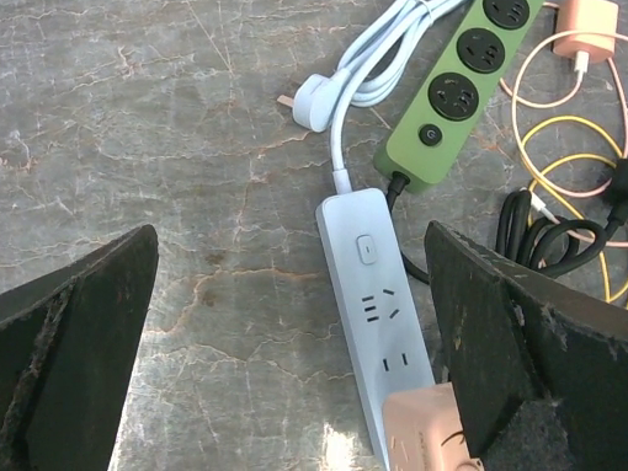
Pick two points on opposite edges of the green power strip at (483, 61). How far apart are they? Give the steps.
True span ~ 4.6 cm
Edges: (451, 41), (504, 74)
Apparent span = sqrt((504 - 451)**2 + (74 - 41)**2) = 62 px
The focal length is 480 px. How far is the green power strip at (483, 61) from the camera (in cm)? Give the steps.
Depth = focal length * true span / apparent span = 480 * 4.6 / 62 = 35.6 cm
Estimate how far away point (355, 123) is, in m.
0.353
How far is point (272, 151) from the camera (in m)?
0.337
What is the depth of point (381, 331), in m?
0.298
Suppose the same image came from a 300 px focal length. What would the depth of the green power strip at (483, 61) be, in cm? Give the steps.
Depth = focal length * true span / apparent span = 300 * 4.6 / 62 = 22.3 cm
